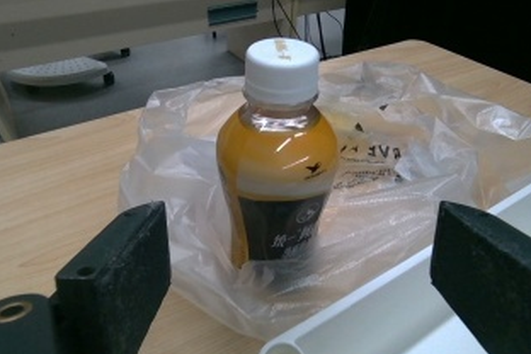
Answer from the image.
Rotate this image 180 degrees: would the bottle at column 276, row 138 then appear lower than the white cap at column 281, row 58? Format: JSON
Answer:
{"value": "no"}
If objects were handed over in order from the top of the image to the bottom, which of the white cap at column 281, row 58 or the bottle at column 276, row 138 would be handed over last? Format: JSON
Answer:
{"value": "the bottle"}
